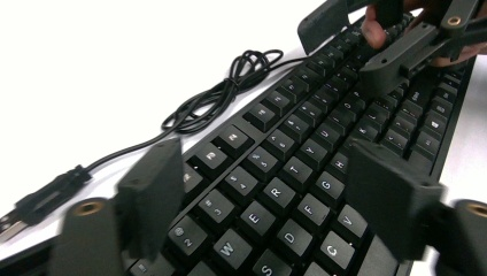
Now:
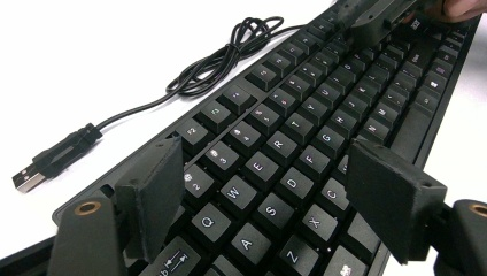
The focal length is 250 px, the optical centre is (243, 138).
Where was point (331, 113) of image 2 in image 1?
[331, 156]
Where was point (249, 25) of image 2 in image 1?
[249, 58]
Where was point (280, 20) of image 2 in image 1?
[280, 53]
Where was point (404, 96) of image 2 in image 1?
[405, 137]
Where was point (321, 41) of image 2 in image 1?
[320, 78]
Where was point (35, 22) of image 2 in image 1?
[32, 51]
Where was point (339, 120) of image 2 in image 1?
[339, 164]
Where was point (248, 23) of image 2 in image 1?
[248, 56]
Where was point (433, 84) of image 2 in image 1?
[434, 124]
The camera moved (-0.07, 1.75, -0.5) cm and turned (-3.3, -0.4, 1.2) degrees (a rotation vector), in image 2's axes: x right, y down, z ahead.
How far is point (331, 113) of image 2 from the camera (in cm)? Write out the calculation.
Same point in image 1: (331, 156)
Lens distortion: small
Corrected for the turn = (331, 156) rotated by (3.3, 0.4, -1.2) degrees = (333, 140)
Disparity in y = 140 - 113 = 27 px
Pixels from centre = 140 - 138 = 2 px
Depth = (focal length * move down - pixels from centre * move ahead) / disparity = (250 * 1.75 - 2 * (-0.5)) / 27 = (437.5 - (-1)) / 27 = 438.5 / 27 = 16.2 cm
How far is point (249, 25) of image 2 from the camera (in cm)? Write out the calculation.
Same point in image 1: (249, 58)
Lens distortion: small
Corrected for the turn = (249, 58) rotated by (3.3, 0.4, -1.2) degrees = (249, 42)
Disparity in y = 42 - 25 = 17 px
Pixels from centre = 42 - 138 = -96 px
Depth = (focal length * move down - pixels from centre * move ahead) / disparity = (250 * 1.75 - (-96) * (-0.5)) / 17 = (437.5 - 48) / 17 = 389.5 / 17 = 22.9 cm
